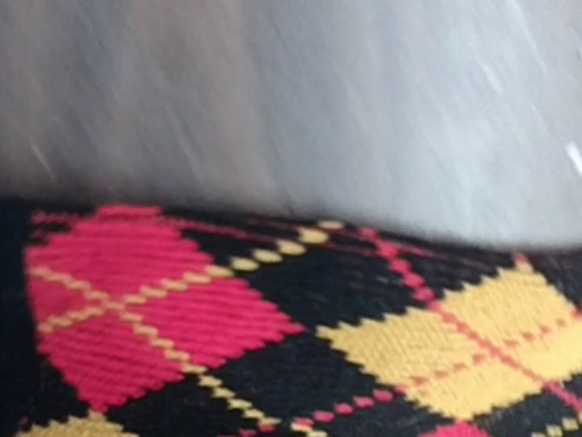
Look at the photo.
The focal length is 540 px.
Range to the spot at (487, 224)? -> about 3.6 inches
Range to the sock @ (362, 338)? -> about 3.4 inches
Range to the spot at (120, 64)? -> about 3.0 inches
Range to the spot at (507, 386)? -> about 3.8 inches
